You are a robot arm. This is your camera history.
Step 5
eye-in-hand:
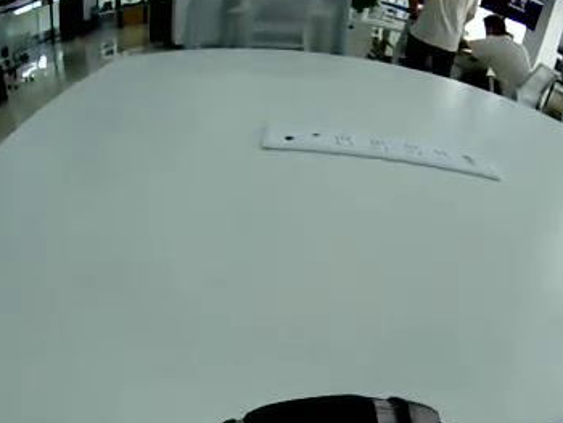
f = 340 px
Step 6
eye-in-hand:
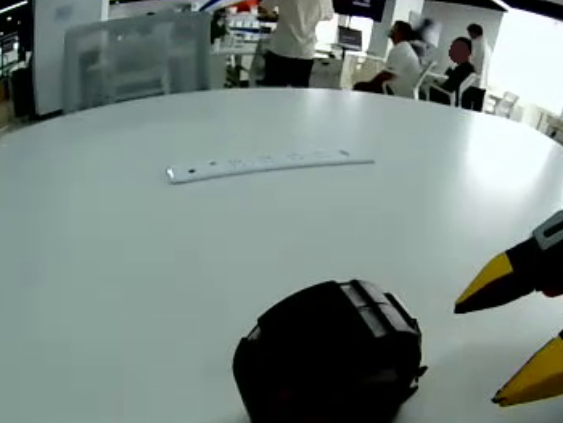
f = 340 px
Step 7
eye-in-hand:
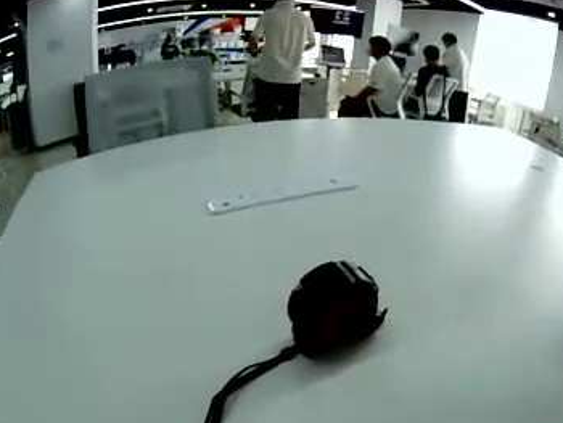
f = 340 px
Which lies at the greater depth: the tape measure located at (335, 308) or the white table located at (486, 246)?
the white table
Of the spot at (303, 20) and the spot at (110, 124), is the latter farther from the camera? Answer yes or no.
no
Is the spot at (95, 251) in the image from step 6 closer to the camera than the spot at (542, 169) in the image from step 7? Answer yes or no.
yes
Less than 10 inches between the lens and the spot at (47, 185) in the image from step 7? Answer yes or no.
no
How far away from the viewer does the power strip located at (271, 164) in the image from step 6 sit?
17.7 inches
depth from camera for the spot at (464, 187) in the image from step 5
13.1 inches
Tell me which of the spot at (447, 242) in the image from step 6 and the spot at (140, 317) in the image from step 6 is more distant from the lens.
the spot at (447, 242) in the image from step 6
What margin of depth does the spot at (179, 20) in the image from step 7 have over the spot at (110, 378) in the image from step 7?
221.4 inches
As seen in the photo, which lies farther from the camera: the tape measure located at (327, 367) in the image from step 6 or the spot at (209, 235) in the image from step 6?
the spot at (209, 235) in the image from step 6
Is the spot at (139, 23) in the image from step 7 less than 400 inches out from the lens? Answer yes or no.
yes
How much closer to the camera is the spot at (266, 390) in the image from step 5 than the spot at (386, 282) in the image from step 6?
4.2 inches
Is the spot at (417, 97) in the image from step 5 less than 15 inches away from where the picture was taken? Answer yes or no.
no
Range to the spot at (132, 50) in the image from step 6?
34.5 inches
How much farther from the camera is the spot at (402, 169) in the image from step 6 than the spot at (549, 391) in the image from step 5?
13.3 inches
